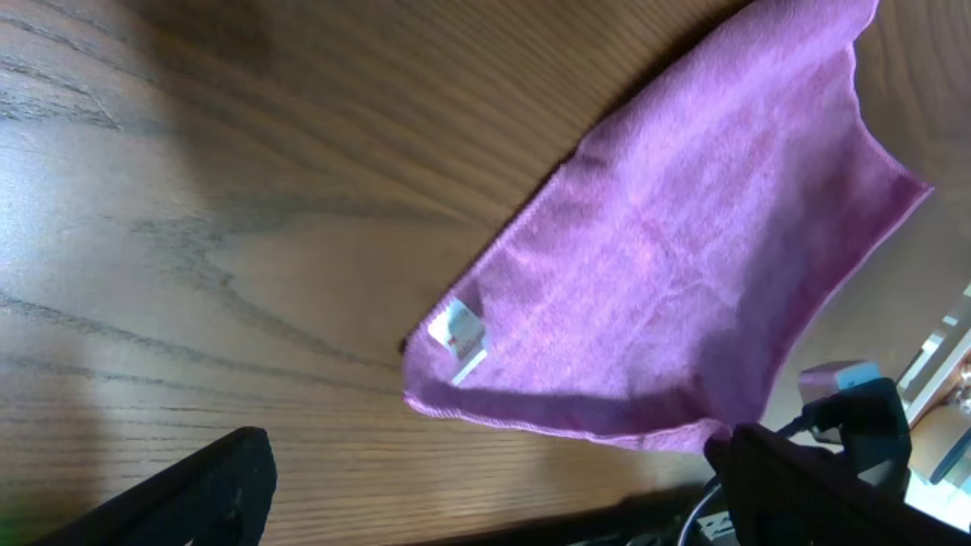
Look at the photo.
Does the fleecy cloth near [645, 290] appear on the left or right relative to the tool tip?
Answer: right
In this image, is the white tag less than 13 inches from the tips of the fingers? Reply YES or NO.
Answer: YES
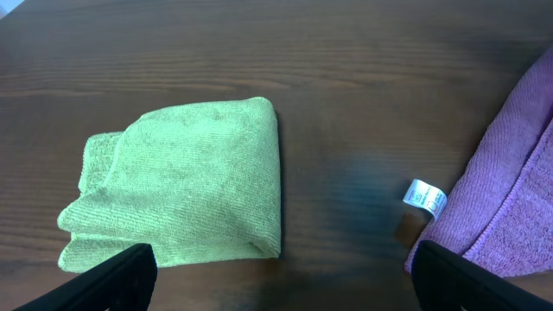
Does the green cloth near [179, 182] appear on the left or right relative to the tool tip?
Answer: left
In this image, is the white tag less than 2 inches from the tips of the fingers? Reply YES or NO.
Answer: NO
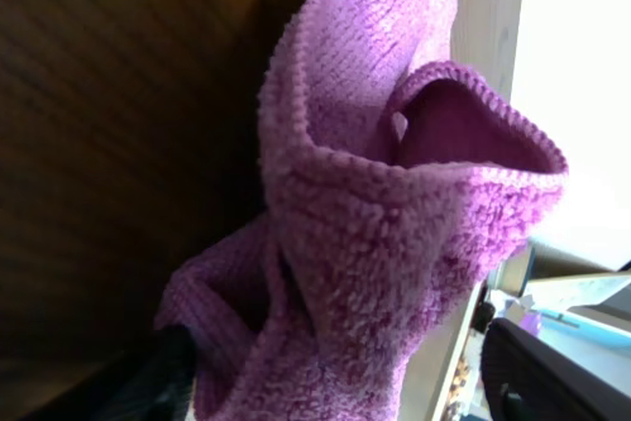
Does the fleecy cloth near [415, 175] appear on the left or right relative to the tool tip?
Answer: right
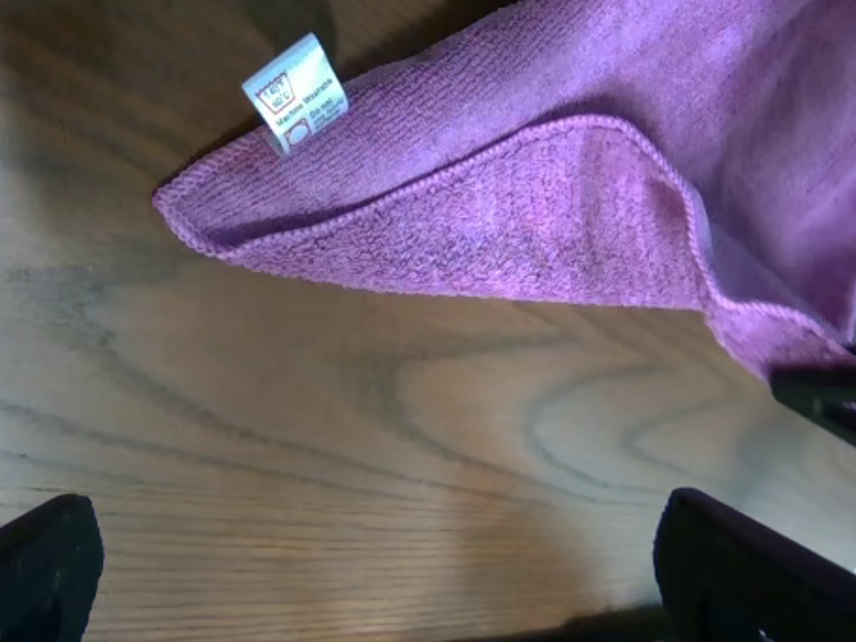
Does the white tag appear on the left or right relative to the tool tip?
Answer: left
